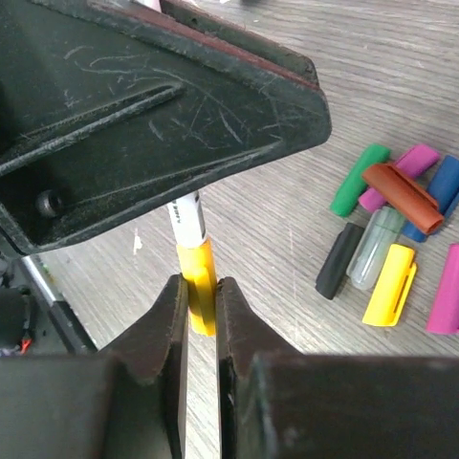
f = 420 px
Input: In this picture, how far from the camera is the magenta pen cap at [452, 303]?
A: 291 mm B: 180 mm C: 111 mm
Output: B: 180 mm
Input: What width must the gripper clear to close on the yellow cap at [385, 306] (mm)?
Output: 15 mm
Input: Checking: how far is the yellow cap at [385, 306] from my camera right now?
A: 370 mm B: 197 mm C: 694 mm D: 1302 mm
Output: B: 197 mm
